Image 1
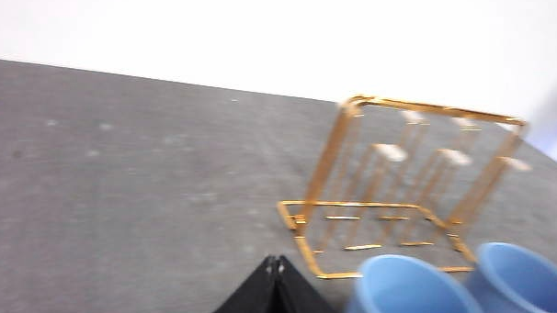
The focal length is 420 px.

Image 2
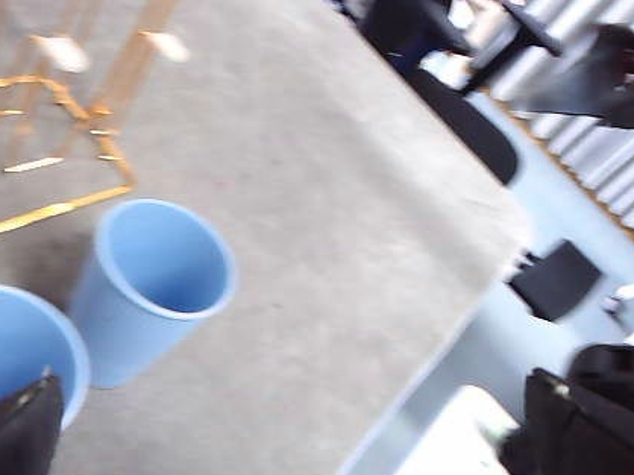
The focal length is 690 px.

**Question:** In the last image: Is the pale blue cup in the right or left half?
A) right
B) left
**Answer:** B

